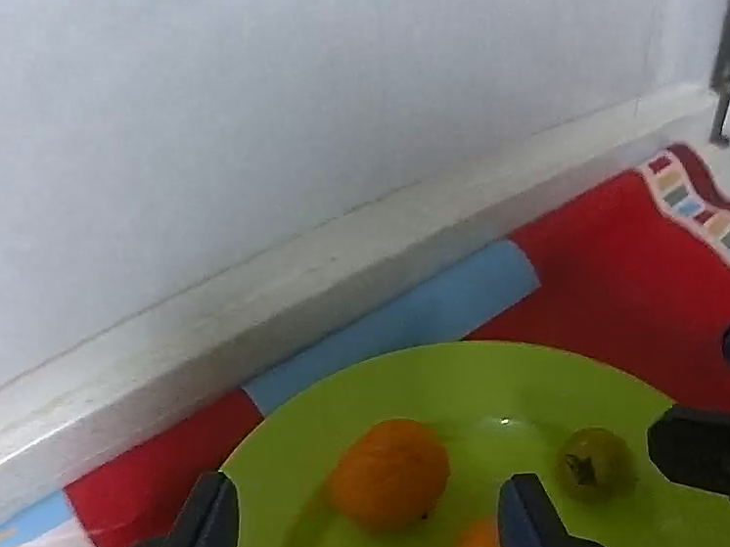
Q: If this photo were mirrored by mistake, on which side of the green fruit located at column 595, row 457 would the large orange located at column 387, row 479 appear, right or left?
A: right
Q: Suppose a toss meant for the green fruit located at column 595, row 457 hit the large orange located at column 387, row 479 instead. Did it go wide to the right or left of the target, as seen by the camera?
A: left
